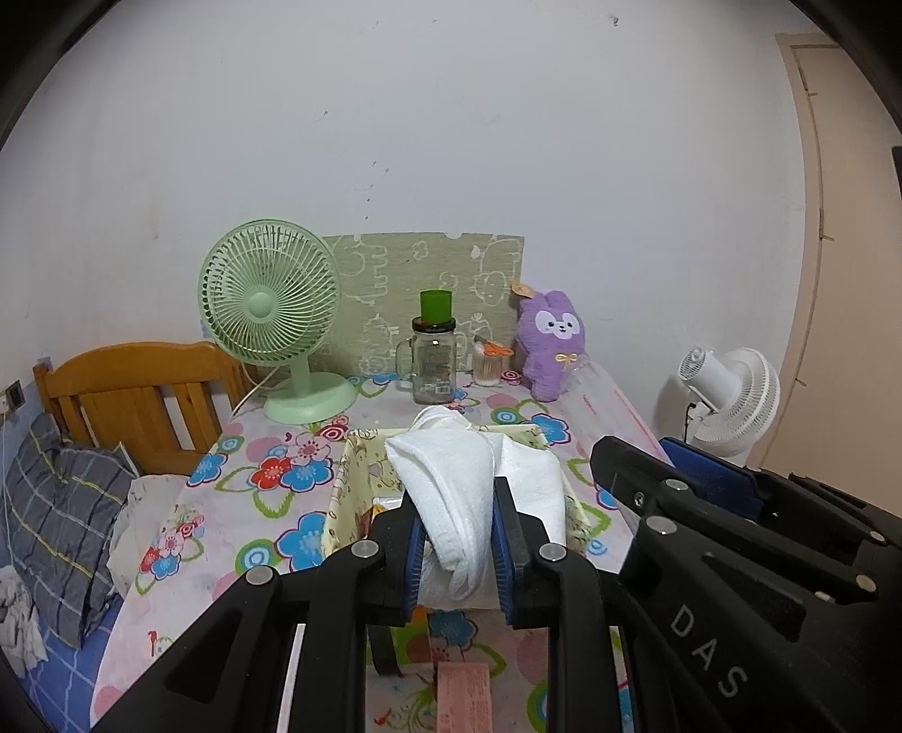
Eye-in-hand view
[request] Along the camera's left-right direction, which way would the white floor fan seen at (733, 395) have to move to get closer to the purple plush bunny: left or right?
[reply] left
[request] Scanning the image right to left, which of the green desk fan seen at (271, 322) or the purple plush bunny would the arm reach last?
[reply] the green desk fan
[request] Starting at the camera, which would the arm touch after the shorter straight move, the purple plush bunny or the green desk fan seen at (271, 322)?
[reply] the green desk fan
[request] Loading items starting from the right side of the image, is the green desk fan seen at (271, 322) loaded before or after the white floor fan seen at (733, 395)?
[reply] after
